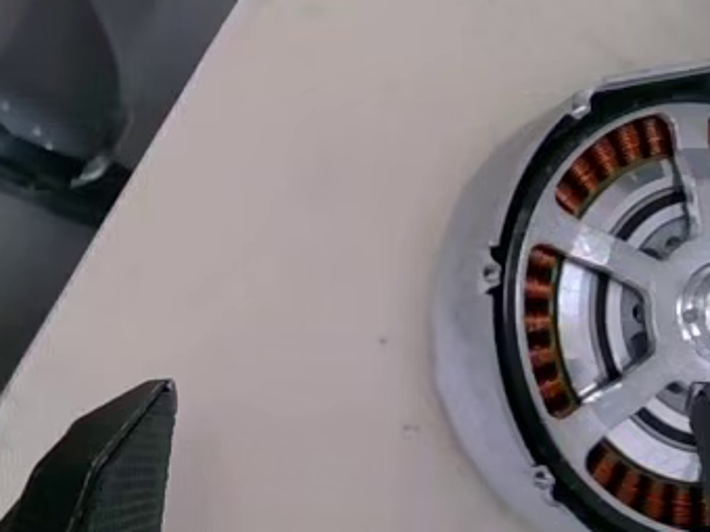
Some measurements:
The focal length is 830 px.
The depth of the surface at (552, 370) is 14.7 centimeters.
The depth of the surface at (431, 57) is 16.1 centimeters.
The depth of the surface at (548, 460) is 14.6 centimeters.
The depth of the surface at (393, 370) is 15.0 centimeters.
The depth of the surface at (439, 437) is 15.1 centimeters.
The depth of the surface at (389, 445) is 14.8 centimeters.
